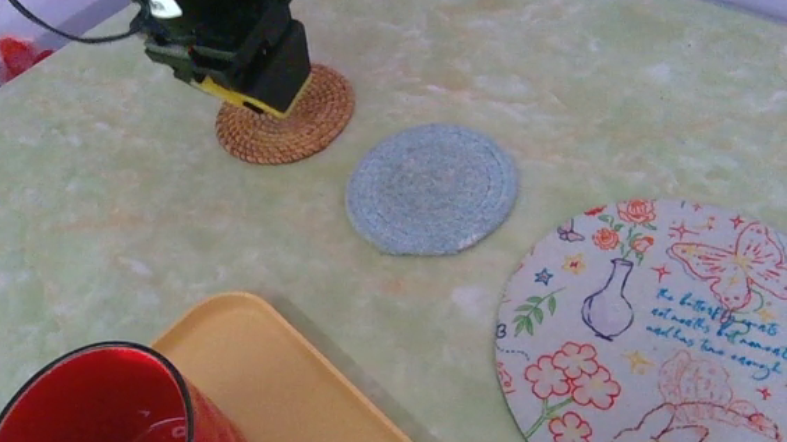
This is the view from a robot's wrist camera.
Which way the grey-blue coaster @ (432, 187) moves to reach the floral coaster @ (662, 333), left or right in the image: right.
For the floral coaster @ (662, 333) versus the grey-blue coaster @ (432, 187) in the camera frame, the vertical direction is down.
